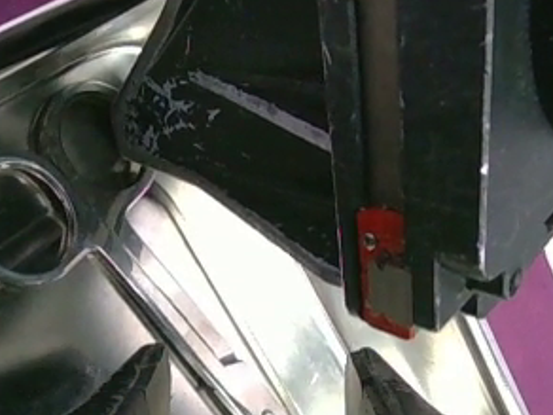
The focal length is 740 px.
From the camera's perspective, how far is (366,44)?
0.087m

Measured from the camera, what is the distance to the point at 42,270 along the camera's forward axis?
15.2 centimetres

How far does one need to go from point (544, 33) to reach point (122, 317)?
11.4 cm

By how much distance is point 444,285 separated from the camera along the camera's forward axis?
0.092 m

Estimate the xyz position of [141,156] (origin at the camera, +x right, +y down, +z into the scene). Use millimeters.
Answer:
(-29, -11, 161)

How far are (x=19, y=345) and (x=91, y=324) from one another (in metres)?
0.017

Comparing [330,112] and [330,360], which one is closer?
[330,112]

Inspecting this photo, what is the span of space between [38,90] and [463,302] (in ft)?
0.332

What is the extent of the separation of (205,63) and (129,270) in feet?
0.176

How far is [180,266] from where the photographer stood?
0.580 feet

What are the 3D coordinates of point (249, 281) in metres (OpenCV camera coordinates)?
(-0.007, 0.019, 0.190)

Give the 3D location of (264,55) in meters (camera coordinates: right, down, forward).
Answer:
(-0.002, -0.025, 0.127)

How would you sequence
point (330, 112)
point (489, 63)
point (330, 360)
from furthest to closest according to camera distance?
point (330, 360) > point (330, 112) > point (489, 63)

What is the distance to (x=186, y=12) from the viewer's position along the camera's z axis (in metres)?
0.134

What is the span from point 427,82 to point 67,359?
10.6 cm

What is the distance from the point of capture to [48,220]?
0.508 ft

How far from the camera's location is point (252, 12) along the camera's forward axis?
4.89 inches

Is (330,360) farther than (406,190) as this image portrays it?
Yes

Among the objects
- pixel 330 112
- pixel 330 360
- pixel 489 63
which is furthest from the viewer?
pixel 330 360

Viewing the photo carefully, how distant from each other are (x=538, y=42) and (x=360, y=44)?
0.019 m

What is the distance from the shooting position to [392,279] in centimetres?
9.5

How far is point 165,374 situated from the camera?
0.147 meters
